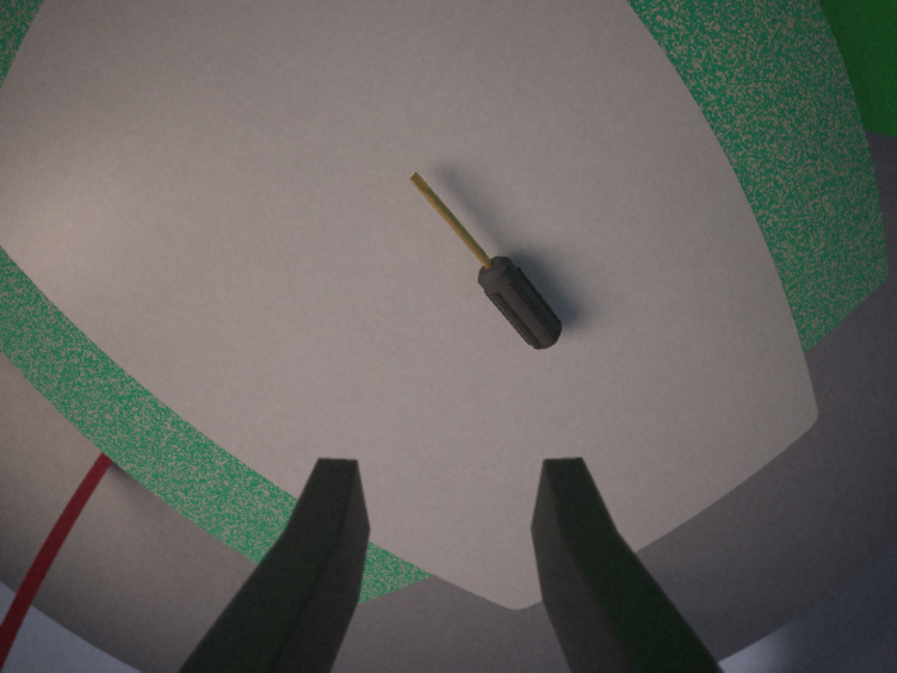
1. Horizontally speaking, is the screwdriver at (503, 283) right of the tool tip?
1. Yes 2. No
1.
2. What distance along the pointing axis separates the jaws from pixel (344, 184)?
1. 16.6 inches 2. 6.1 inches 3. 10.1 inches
2.
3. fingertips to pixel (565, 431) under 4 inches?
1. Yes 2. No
2.
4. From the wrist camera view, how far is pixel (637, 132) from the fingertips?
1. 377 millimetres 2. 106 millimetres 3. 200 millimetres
3.
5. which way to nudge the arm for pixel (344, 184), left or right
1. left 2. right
1.
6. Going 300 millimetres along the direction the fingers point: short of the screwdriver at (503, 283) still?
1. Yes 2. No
2.
